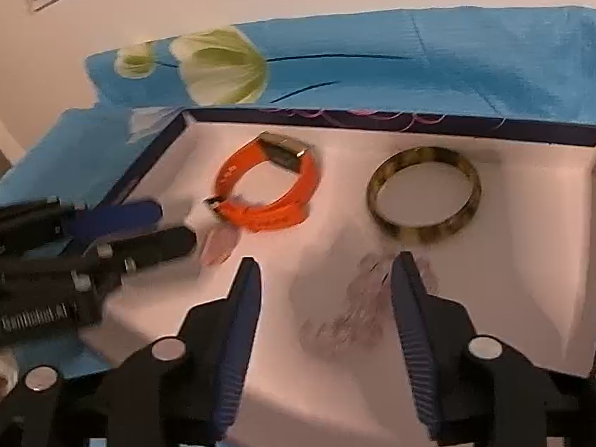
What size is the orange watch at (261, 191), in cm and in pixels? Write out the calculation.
Physical span ≈ 6.2 cm
Edge pixels: (248, 230), (282, 136)
Span in pixels = √((282 − 248)² + (230 − 136)²) = 100 px
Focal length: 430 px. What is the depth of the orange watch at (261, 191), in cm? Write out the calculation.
Depth = focal length × physical span ÷ span in pixels = 430 × 6.2 ÷ 100 = 26.7 cm
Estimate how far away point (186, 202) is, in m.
0.29
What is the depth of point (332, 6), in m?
0.33
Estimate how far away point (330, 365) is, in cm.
17.5
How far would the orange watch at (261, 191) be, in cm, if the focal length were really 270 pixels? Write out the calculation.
Depth = focal length × physical span ÷ span in pixels = 270 × 6.2 ÷ 100 = 16.7 cm
